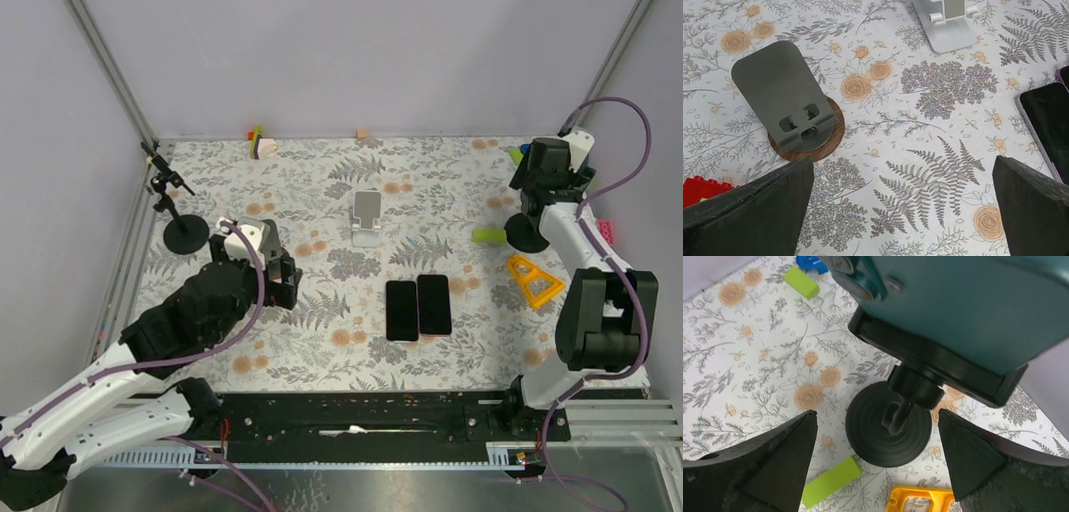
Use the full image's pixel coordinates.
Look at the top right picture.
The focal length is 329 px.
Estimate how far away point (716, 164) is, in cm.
38.6
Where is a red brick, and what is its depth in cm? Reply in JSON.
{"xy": [696, 192], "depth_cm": 34.6}
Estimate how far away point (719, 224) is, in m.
0.08
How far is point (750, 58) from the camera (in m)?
0.30
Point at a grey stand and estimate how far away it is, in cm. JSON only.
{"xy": [791, 101], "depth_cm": 33.2}
